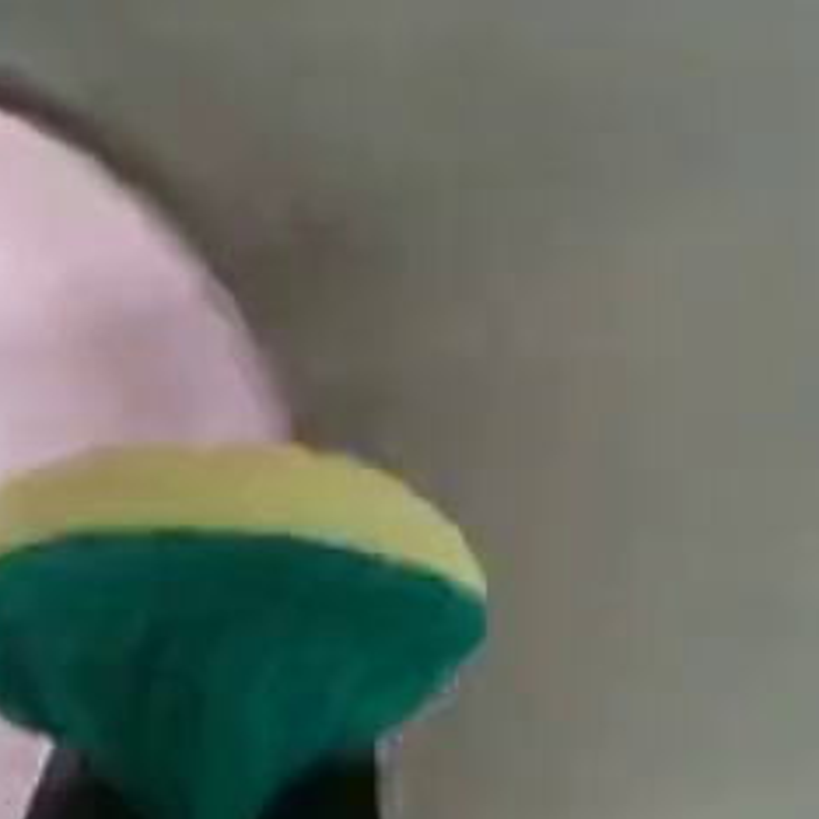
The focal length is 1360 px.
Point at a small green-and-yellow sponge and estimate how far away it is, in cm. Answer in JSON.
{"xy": [201, 649], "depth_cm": 13.1}
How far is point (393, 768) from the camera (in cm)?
33.3
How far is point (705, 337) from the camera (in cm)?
30.0
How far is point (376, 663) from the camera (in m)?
0.135
